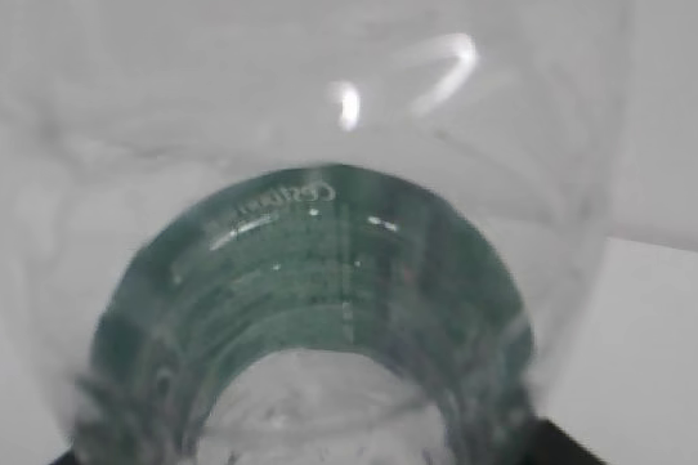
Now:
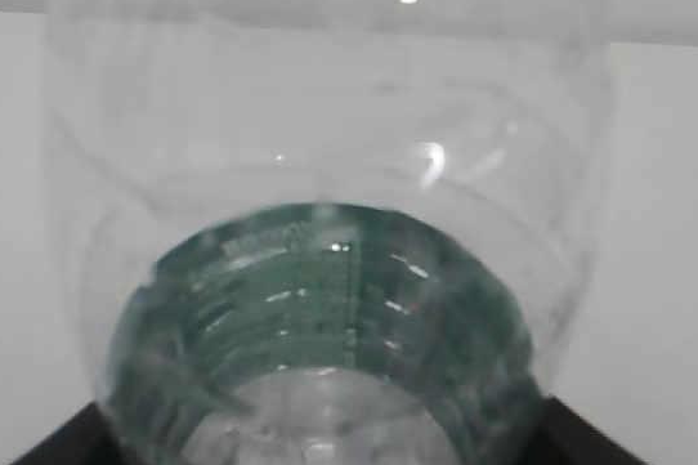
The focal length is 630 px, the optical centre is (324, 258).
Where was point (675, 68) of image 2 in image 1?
[634, 264]
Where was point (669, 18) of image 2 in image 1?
[633, 216]
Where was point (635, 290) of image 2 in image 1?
out of view
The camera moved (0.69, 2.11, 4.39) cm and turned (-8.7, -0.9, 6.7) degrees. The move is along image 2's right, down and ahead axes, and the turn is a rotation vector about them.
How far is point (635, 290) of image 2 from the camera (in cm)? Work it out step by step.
Same point in image 1: out of view, so can't triangulate
Depth by eye ~ 21.2 cm
